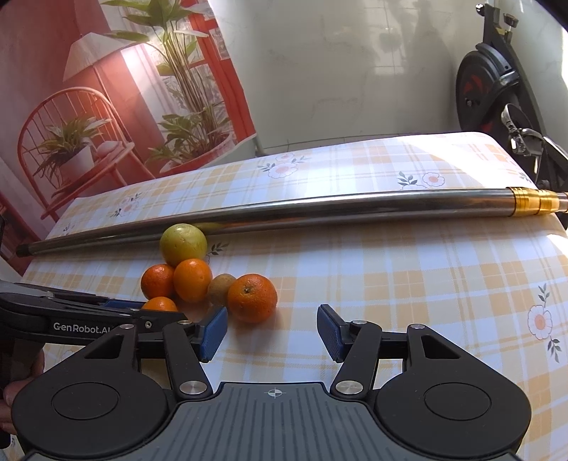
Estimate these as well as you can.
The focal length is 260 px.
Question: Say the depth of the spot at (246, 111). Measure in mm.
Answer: ~1012 mm

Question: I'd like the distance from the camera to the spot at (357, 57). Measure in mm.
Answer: ~907 mm

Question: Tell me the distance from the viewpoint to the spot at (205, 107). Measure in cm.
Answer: ~90.3 cm

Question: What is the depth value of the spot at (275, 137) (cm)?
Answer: ~128.9 cm

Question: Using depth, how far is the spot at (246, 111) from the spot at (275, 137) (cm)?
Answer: ~30.4 cm

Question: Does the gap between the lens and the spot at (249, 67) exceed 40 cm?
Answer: yes

